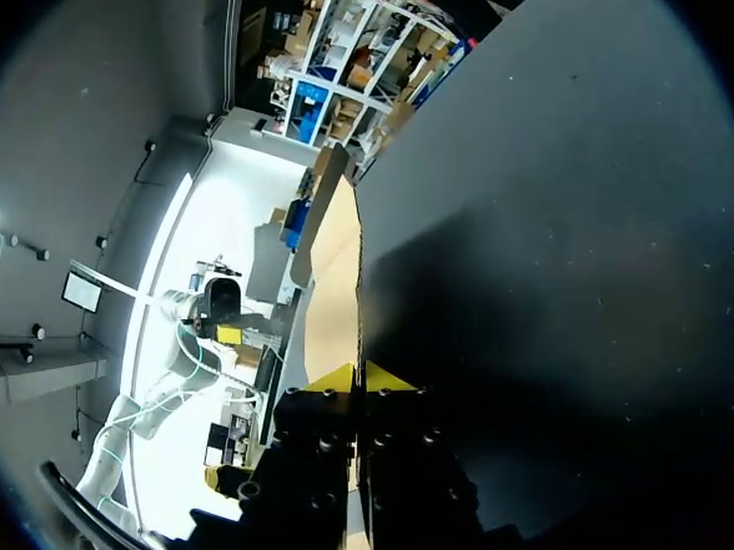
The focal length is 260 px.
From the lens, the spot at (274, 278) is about 3.056 meters away.
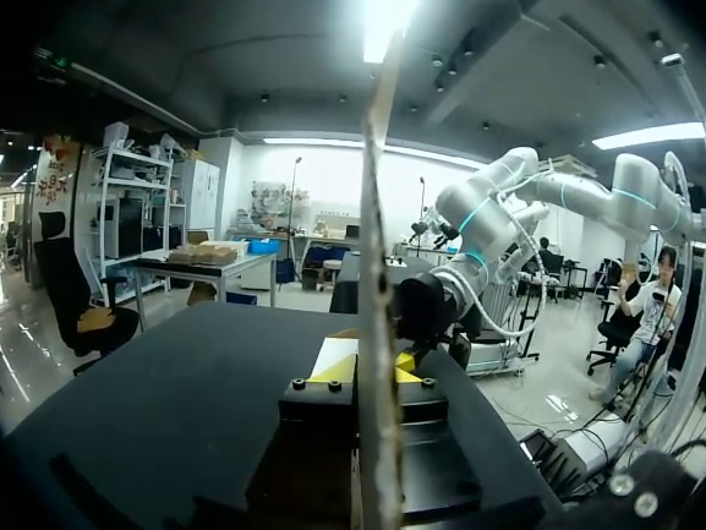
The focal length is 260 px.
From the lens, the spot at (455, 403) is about 0.340 meters away.
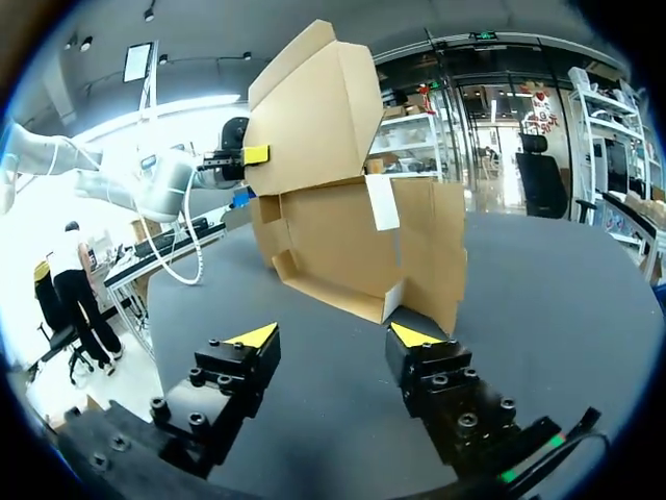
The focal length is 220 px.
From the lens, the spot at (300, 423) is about 0.121 meters away.
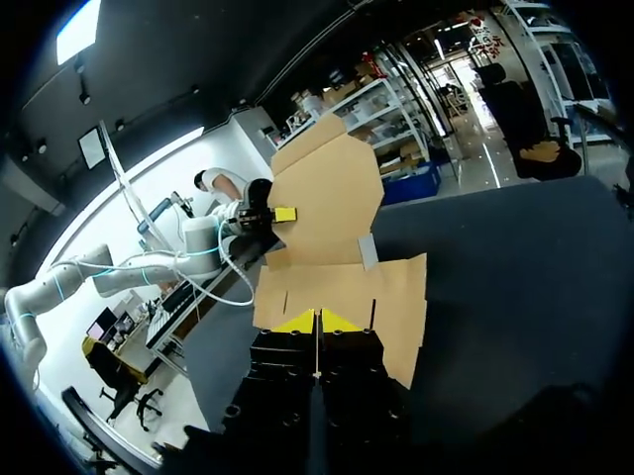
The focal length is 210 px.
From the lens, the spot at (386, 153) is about 2.916 meters away.
